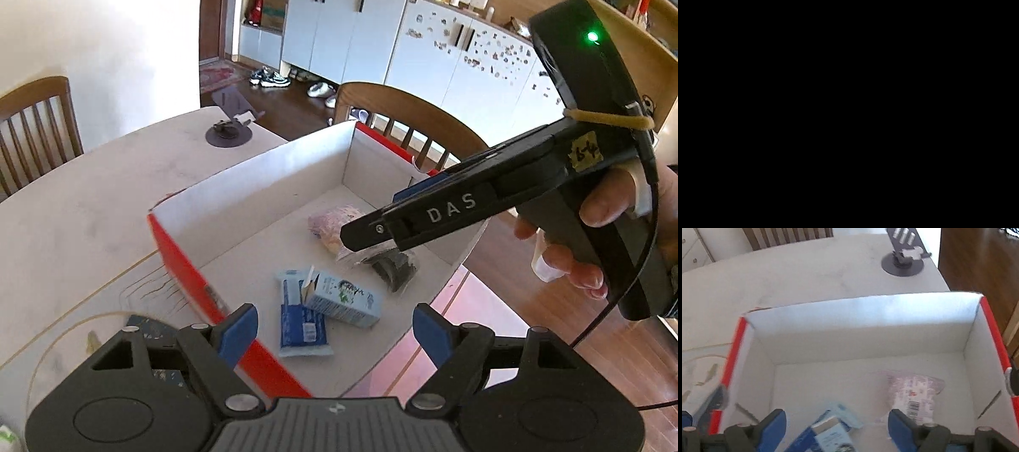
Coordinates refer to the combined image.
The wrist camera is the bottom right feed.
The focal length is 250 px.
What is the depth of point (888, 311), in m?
0.27
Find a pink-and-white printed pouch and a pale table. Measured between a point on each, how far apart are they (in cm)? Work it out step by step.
Pink-and-white printed pouch: pixel (912, 395), depth: about 24.8 cm
Pale table: pixel (810, 272), depth: about 47.7 cm
Offset in the image plane: about 24.8 cm
Depth offset = 47.7 - 24.8 = 22.9 cm
Straight-line distance = sqrt(offset in the image plane^2 + depth offset^2) = sqrt(24.8^2 + 22.9^2) = 33.8 cm
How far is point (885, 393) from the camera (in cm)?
30.9
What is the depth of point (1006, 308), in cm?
126.0
